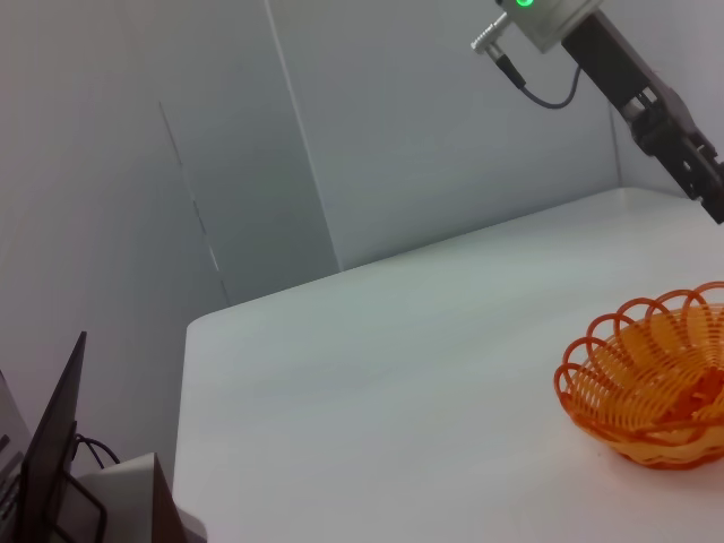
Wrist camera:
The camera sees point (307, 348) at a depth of 0.655 m.
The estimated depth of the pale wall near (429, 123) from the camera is 0.855 m.
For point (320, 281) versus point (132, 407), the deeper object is point (132, 407).
